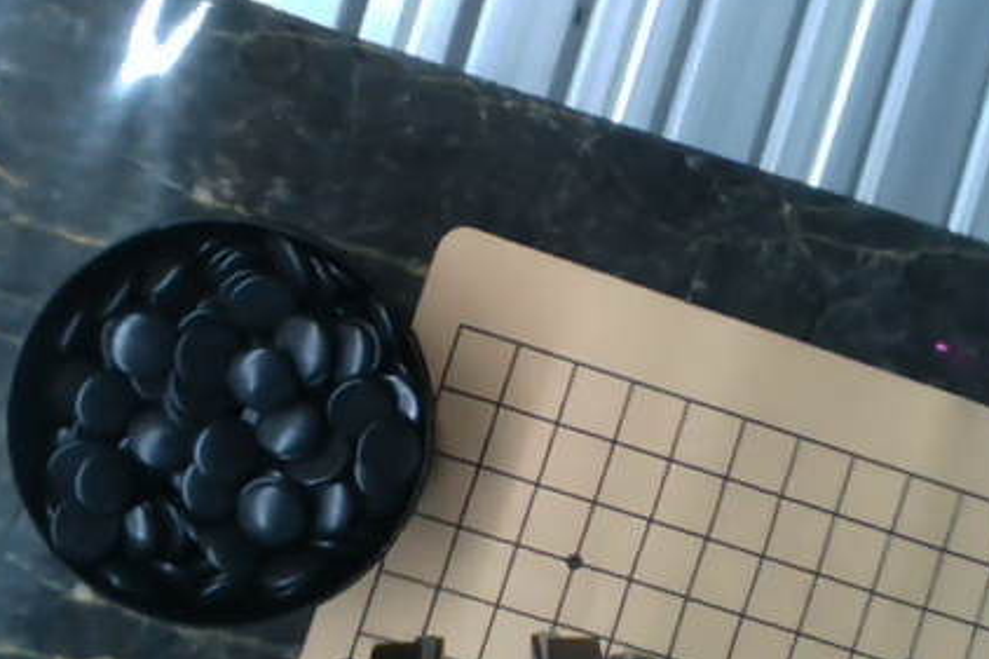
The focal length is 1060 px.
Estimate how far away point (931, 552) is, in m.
0.410
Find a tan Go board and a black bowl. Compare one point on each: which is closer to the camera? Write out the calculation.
Tan Go board: at (828, 533), depth ≈ 40.5 cm
Black bowl: at (146, 524), depth ≈ 33.7 cm
Depths: 33.7 < 40.5
Closer: black bowl
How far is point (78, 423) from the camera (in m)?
0.335
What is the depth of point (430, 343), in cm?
38.6
